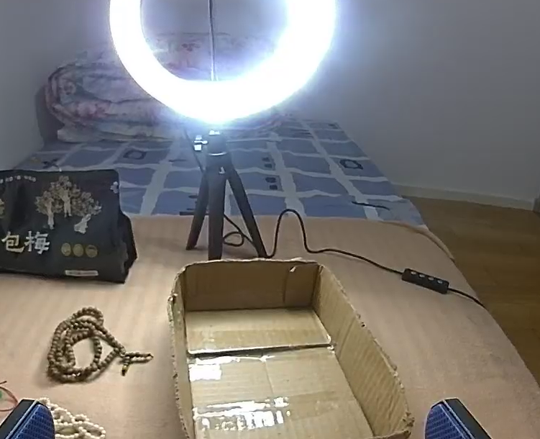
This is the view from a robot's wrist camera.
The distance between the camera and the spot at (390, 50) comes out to 65.7 in.
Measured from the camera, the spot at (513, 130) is 71.6 in away.
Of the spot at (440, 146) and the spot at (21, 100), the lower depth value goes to the spot at (21, 100).
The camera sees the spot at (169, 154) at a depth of 44.9 in.
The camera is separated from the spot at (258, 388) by 15.2 in.
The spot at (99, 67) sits 45.7 in from the camera.
